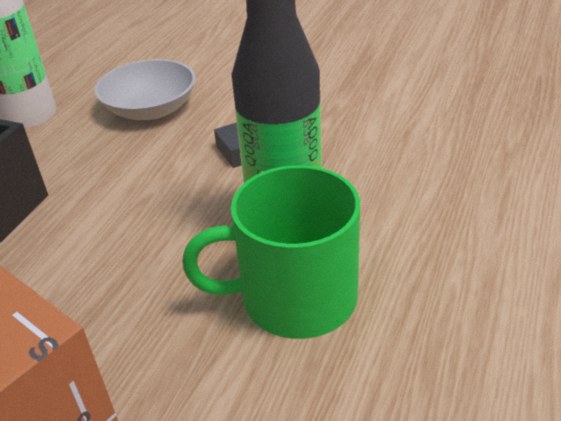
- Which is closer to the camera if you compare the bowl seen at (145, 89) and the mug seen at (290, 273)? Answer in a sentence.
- The mug is closest.
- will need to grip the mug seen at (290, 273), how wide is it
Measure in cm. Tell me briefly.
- Around 10.2 centimetres, I'd say.
